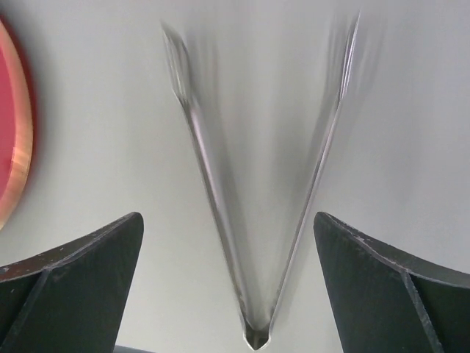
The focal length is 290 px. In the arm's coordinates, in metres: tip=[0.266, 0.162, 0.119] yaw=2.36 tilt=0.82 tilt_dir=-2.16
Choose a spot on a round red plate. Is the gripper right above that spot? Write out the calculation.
Round red plate: pixel (15, 103)
Spot straight below the gripper: (254, 193)
Gap right in the picture ≈ -0.229 m
Gap up in the picture ≈ 0.083 m
Picture right, in the arm's axes = (cos(yaw), sin(yaw)) = (cos(2.36), sin(2.36)) = (-0.710, 0.704)
Picture up, in the arm's axes = (-sin(yaw), cos(yaw)) = (-0.704, -0.710)
Move = gap right × picture right + gap up × picture up = -0.229 × (-0.710, 0.704) + 0.083 × (-0.704, -0.710) = (0.104, -0.220) m
Target = tip + move = (0.266, 0.162) + (0.104, -0.220) = (0.370, -0.058) m
Length of the move = √(0.104² + (-0.220)²) = 0.243 m
Lined up (within 0.02 m)? 0.243 ≥ 0.02, so no
